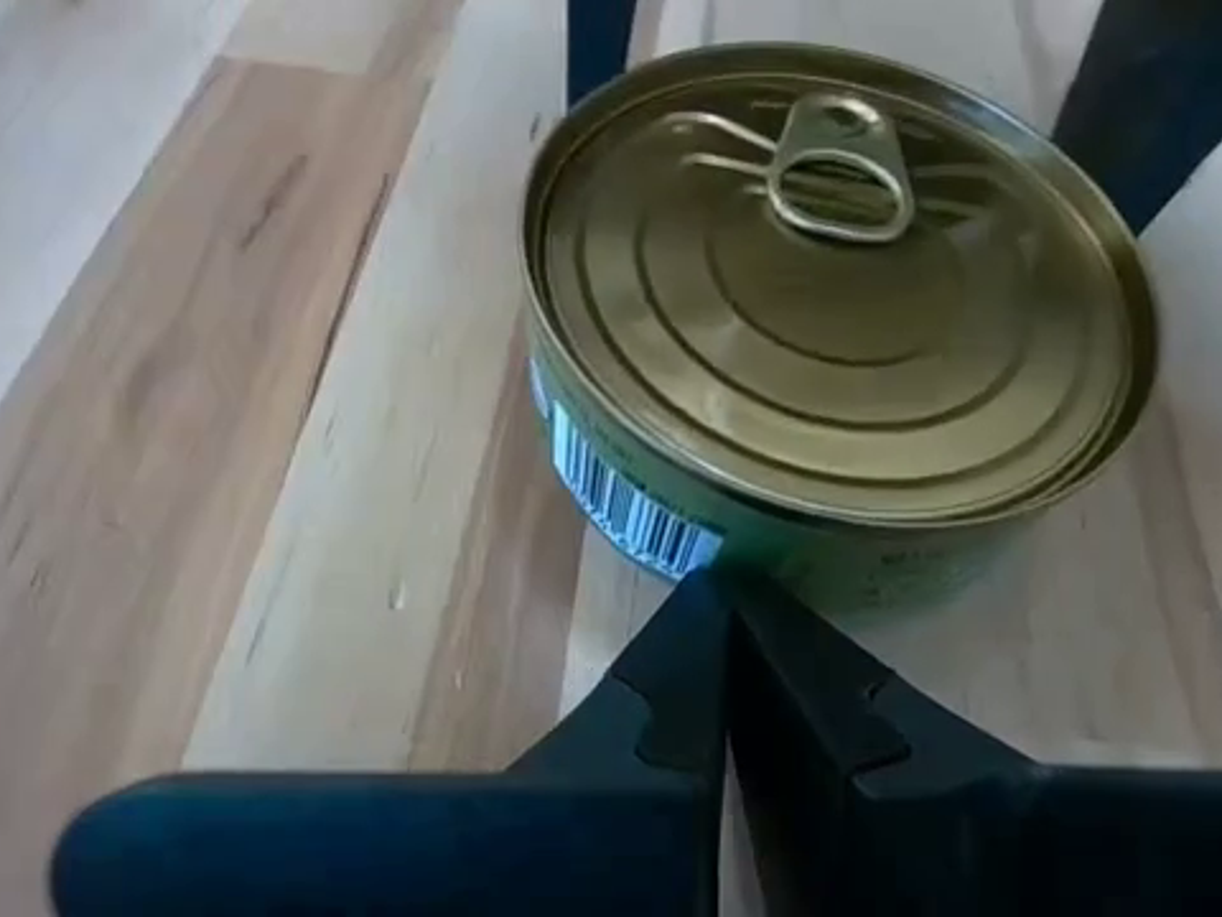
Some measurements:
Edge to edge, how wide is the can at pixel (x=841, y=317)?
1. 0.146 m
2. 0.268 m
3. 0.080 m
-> 3. 0.080 m
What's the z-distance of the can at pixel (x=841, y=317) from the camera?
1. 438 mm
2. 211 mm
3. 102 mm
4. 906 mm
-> 3. 102 mm
